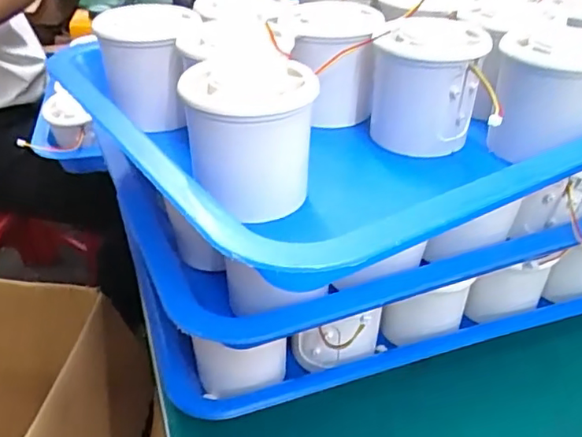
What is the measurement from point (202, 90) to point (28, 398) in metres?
0.946

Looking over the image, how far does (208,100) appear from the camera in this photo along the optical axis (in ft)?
0.758

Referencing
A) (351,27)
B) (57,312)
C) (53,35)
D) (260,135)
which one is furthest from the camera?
(53,35)

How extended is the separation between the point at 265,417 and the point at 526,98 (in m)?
0.210

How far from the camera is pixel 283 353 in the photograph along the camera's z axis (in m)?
0.336

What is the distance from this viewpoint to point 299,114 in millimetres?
237

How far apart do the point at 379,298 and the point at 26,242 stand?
1.472 metres

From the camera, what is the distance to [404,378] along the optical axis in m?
0.344

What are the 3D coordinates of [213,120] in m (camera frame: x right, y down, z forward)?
(-0.030, -0.038, 0.230)

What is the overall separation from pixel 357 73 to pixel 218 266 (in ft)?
0.421

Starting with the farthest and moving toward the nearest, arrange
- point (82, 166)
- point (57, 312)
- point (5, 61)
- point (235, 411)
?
point (5, 61) → point (57, 312) → point (82, 166) → point (235, 411)

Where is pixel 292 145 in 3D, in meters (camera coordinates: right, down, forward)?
(0.001, -0.031, 0.247)

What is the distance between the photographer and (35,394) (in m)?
1.000

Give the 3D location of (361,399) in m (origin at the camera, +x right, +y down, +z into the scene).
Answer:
(0.040, 0.101, 0.330)

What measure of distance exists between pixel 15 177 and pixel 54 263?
0.696 meters

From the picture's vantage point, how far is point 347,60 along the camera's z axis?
0.311 m

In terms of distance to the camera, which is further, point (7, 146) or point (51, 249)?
point (51, 249)

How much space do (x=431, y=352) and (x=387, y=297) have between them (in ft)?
0.269

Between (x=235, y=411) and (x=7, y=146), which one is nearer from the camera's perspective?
(x=235, y=411)

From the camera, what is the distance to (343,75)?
320mm

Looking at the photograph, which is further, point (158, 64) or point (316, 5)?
point (316, 5)

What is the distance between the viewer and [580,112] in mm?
287

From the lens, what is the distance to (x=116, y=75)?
323 mm
